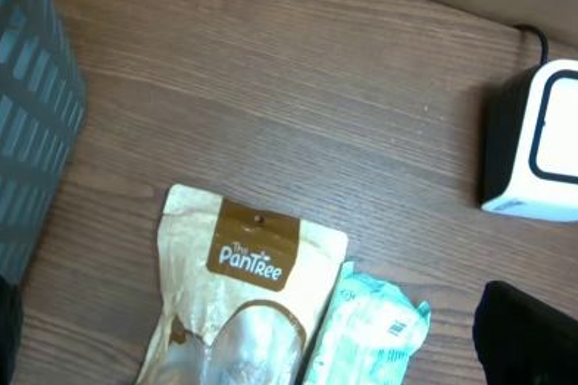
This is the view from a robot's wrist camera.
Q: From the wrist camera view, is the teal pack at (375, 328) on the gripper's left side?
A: No
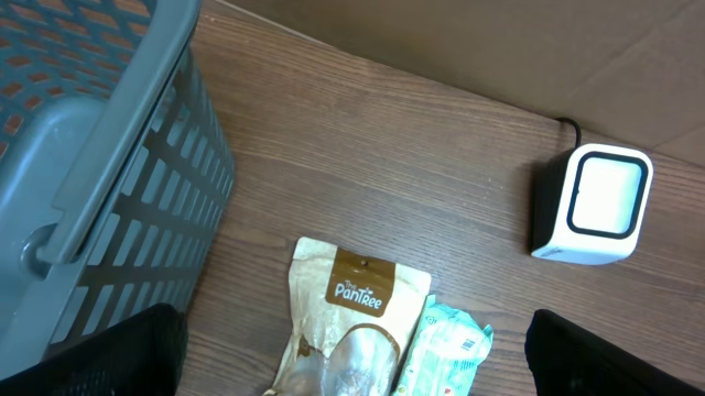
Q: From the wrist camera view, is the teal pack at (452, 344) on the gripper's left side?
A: No
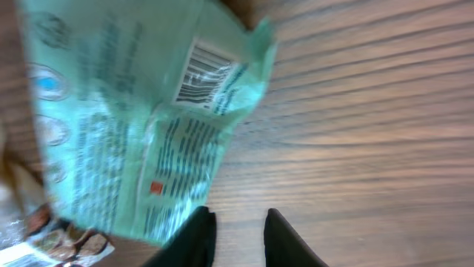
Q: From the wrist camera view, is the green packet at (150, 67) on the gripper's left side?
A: Yes
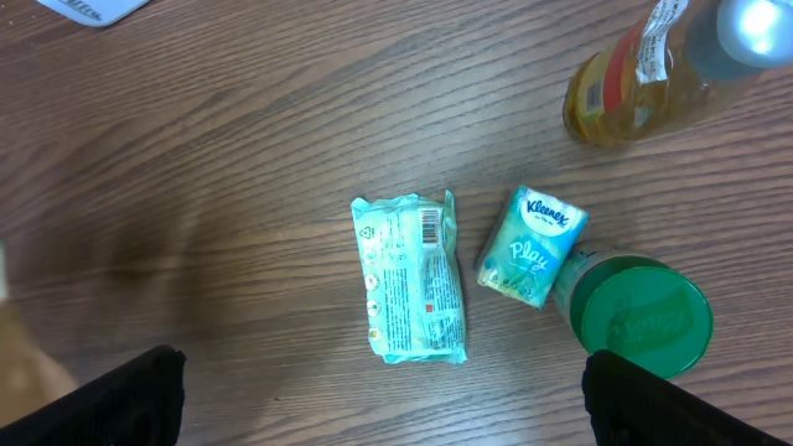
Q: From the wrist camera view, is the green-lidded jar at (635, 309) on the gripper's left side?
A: No
